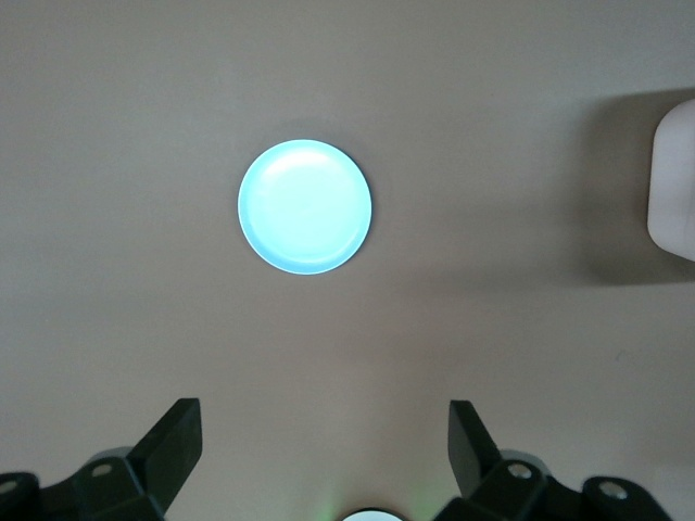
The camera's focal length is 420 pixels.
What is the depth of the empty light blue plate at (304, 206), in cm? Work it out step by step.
True size ≈ 18.6 cm
Opposite edges: (305, 139), (305, 275)
Size in the image = 275 - 139 = 136 px
Depth = focal length × true size / size in the image = 420 × 18.6 / 136 = 57.4 cm
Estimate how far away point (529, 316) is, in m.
0.613
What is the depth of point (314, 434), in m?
0.677
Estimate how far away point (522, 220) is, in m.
0.582
